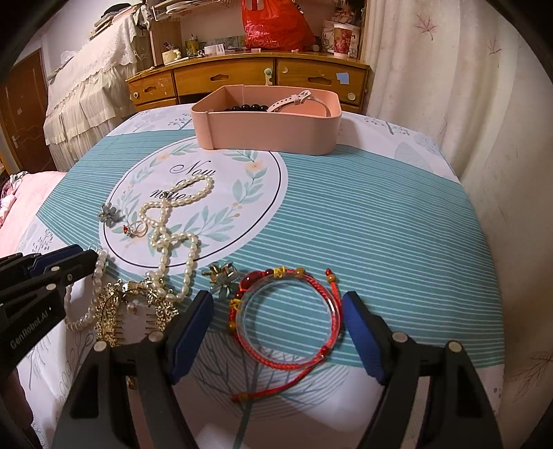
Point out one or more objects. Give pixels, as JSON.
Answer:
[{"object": "red plastic bag", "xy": [276, 25]}]

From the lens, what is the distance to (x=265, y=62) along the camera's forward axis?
1.959 ft

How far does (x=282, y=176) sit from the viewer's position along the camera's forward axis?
0.628 ft

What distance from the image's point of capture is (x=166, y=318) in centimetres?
10.9

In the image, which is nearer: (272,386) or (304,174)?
(272,386)

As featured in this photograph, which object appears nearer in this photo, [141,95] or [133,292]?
[133,292]

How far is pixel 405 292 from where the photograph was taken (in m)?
0.123

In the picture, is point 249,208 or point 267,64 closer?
point 249,208

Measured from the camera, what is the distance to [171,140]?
248 mm

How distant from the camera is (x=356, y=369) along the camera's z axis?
9.7 centimetres

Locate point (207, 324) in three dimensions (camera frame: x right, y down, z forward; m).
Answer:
(-0.036, 0.045, 0.099)

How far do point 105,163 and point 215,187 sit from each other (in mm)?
229

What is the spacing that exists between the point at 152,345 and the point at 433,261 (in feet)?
0.625

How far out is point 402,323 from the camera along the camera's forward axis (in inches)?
4.37

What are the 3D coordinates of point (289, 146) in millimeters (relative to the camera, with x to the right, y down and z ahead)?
(13, -97, 209)

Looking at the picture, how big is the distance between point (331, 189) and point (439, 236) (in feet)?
0.367

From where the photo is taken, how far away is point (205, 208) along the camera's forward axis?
16.7cm

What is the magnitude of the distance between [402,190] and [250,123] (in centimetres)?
17.0
